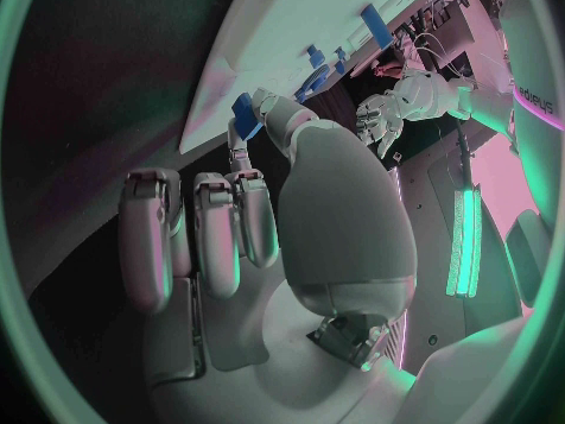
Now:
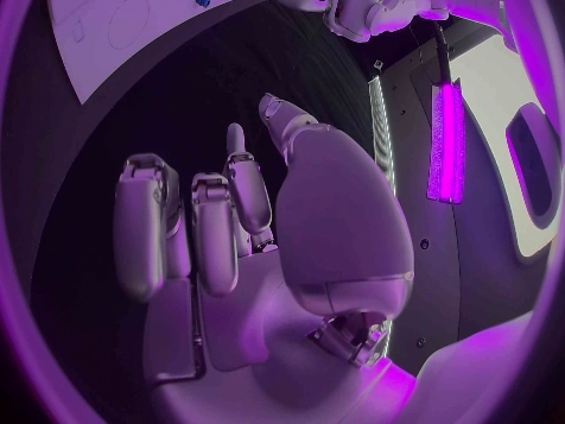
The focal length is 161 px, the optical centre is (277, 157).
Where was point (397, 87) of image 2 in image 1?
[414, 180]
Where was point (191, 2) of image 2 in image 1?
[291, 96]
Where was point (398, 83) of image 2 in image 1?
[416, 177]
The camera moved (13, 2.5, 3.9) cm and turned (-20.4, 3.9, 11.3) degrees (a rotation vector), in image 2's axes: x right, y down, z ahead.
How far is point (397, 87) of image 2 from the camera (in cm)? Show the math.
Same point in image 1: (414, 180)
Lens distortion: too large to triangulate
Estimated depth ≈ 197.2 cm
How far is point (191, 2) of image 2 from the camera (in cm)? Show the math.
Same point in image 1: (291, 96)
Lens distortion: too large to triangulate
Estimated depth ≈ 20.8 cm
